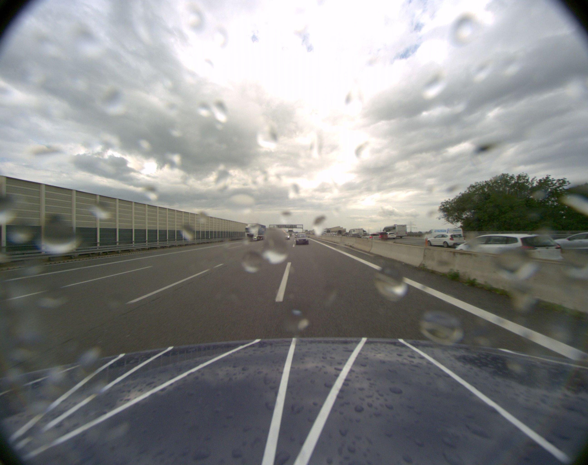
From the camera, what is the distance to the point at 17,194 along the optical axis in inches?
527

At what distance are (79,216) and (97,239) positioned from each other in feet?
8.05

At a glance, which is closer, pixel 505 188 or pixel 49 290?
pixel 49 290

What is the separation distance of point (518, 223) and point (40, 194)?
277ft

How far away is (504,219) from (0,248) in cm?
7909

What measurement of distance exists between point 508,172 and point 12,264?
97.9 metres

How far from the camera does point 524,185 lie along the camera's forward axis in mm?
54407

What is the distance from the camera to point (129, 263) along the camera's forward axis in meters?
13.2

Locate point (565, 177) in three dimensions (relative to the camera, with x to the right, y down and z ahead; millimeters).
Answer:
(68802, -14476, 52565)

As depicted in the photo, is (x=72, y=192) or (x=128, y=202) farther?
(x=128, y=202)

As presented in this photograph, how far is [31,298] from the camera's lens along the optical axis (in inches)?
241

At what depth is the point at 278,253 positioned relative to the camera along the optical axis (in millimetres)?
15941

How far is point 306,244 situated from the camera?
25.7 m

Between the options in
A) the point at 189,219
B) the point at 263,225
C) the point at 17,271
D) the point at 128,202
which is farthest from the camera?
the point at 263,225

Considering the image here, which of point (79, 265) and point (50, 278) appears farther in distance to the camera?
point (79, 265)

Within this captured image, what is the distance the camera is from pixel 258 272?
28.8ft

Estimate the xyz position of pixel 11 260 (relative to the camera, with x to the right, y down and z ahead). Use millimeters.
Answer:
(-16566, 1522, 12040)

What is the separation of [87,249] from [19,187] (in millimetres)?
5449

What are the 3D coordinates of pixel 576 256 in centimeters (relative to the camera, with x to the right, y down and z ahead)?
(1165, 91, 857)

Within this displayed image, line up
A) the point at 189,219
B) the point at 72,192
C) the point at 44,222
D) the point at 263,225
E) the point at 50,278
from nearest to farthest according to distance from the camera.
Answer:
1. the point at 50,278
2. the point at 44,222
3. the point at 72,192
4. the point at 189,219
5. the point at 263,225

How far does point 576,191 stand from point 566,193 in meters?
6.90

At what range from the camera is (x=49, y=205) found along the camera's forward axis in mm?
15164

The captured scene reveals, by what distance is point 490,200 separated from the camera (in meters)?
54.0
